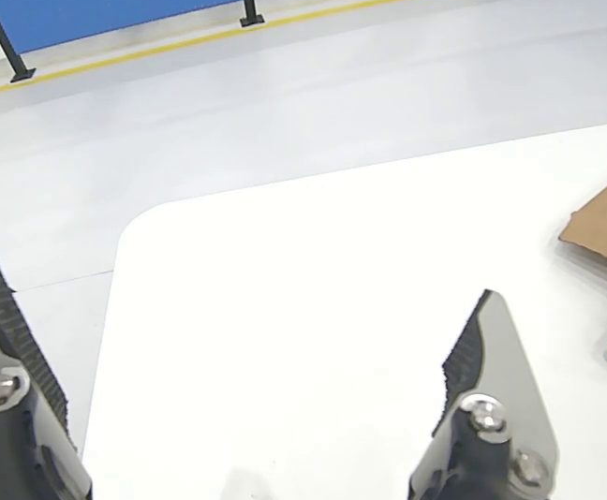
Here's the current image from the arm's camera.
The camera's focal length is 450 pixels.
### At what distance from the camera does the point at 281,22 appear?
(A) 1.4 meters
(B) 2.5 meters
(B) 2.5 meters

### how far away is the point at 79,198 from the camera in this shot
(A) 1.5 meters
(B) 13.0 meters
(C) 3.1 meters
(D) 6.4 meters
(A) 1.5 meters

### Of the point at 155,42 and the point at 80,121, which lies nearer to the camera?
(A) the point at 80,121
(B) the point at 155,42
(A) the point at 80,121

### Find which of the point at 82,154 and the point at 479,161 lies farther from the camera.
(A) the point at 82,154
(B) the point at 479,161
(A) the point at 82,154

### I'm wondering how far the point at 155,42 is from the point at 281,22.
(A) 0.5 meters
(B) 0.7 meters
(B) 0.7 meters

### From where this photo was taken, how far away is the point at 267,47?
(A) 2.3 meters
(B) 3.3 meters
(C) 1.6 meters
(A) 2.3 meters

